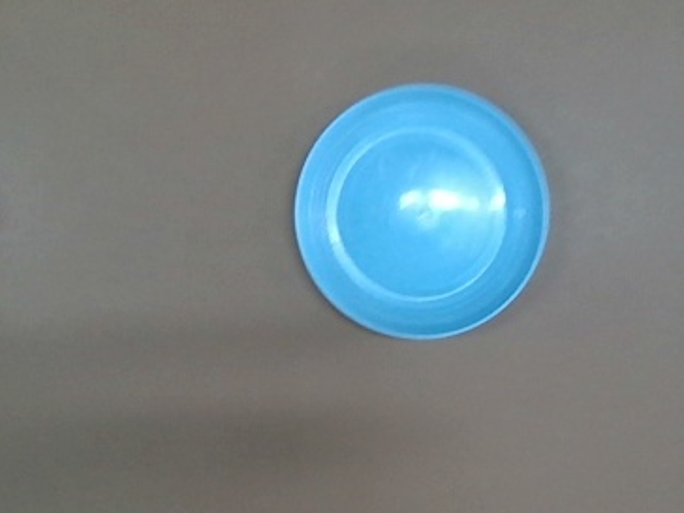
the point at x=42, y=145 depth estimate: 62.1 centimetres
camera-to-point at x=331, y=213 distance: 59.0 centimetres
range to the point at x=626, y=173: 57.4 centimetres
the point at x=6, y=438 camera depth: 62.8 centimetres
